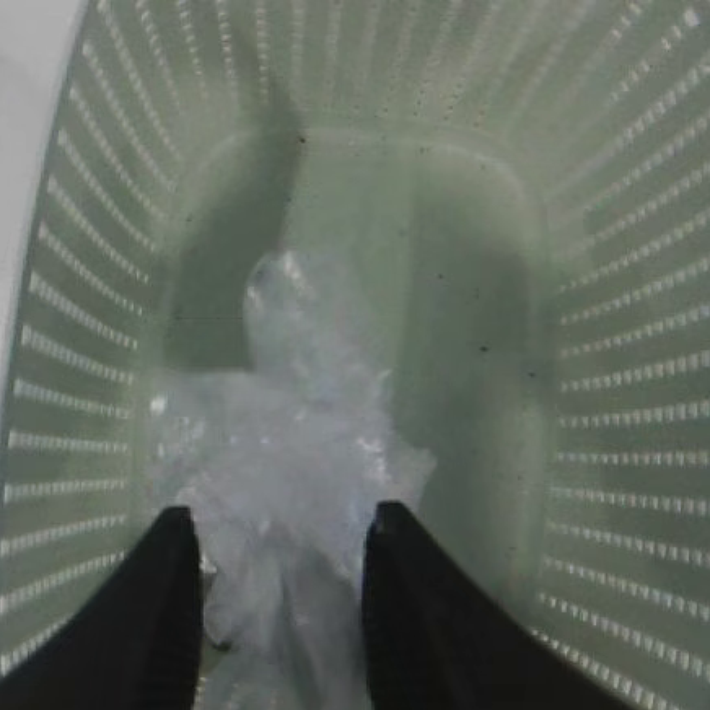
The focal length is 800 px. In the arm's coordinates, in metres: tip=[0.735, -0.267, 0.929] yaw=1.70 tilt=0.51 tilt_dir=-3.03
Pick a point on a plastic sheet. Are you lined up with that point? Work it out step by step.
Plastic sheet: at (290, 442)
Spot straight below the gripper: (267, 477)
Error right in the picture: about 0.007 m
Error up in the picture: about 0.011 m
Picture right, in the arm's axes = (cos(yaw), sin(yaw)) = (cos(1.70), sin(1.70)) = (-0.129, 0.992)
Picture up, in the arm's axes = (-sin(yaw), cos(yaw)) = (-0.992, -0.129)
Move = error right * picture right + error up * picture up = 0.007 * (-0.129, 0.992) + 0.011 * (-0.992, -0.129) = (-0.012, 0.006) m
New position = tip + move = (0.735, -0.267) + (-0.012, 0.006) = (0.723, -0.261) m
Length of the move = sqrt((-0.012)^2 + 0.006^2) = 0.013 m
Lined up (within 0.02 m)? 0.013 < 0.02, so yes
